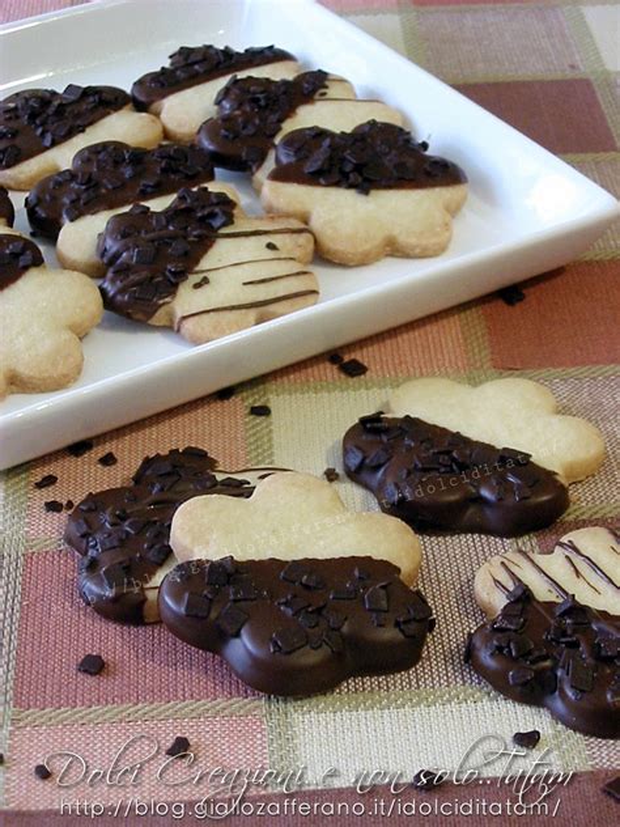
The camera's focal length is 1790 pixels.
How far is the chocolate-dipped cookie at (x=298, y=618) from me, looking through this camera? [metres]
0.41

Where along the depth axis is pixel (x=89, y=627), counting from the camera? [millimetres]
435

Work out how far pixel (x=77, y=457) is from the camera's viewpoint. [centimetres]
48

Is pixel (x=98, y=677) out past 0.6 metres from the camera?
no

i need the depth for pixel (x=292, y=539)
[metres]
0.43

